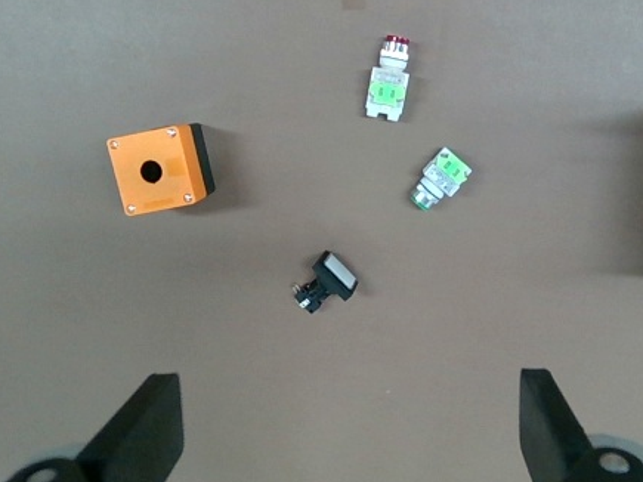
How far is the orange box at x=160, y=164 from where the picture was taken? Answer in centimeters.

Roughly 55 cm from the viewpoint.

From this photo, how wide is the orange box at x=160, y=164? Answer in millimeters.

roughly 89 mm

